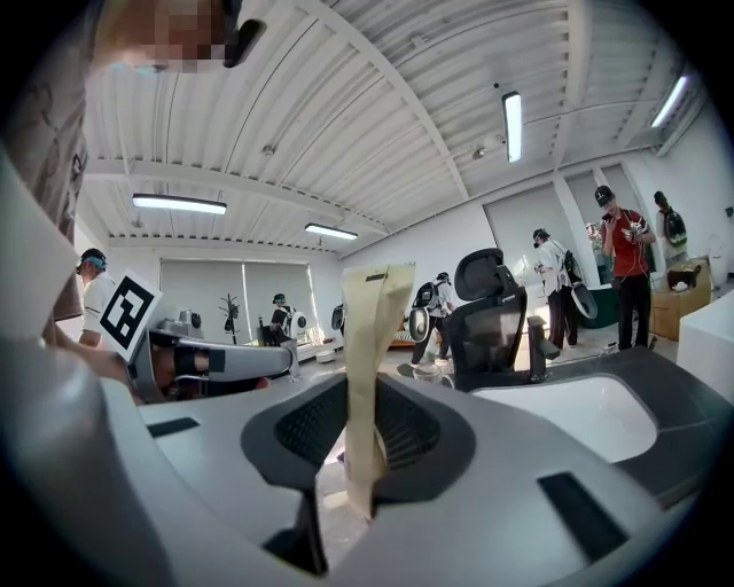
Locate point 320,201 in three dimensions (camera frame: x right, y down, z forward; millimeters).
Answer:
(-740, -1461, 2585)

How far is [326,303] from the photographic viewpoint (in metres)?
4.70

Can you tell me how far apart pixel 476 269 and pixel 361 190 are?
8.385 ft

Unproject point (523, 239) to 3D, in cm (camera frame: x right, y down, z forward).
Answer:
(291.4, -96.3, 248.3)

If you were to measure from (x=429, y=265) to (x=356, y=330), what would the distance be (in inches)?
151.61

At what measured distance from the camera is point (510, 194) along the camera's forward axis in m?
2.46

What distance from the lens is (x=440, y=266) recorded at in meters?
3.48

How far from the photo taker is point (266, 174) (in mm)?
1774

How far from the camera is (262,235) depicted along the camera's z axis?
3.24 metres

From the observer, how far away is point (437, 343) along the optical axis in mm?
2803

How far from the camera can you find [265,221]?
110.39 inches

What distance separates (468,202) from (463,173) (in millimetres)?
781

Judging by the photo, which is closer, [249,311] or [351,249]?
[249,311]

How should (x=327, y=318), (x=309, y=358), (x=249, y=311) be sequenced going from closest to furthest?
(x=249, y=311) → (x=309, y=358) → (x=327, y=318)

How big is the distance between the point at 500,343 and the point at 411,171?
2.59 m

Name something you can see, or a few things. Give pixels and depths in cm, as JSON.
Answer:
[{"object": "toothbrush", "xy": [374, 334], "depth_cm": 9.2}]

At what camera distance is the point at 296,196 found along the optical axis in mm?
2263

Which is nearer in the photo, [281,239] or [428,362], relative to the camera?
[428,362]
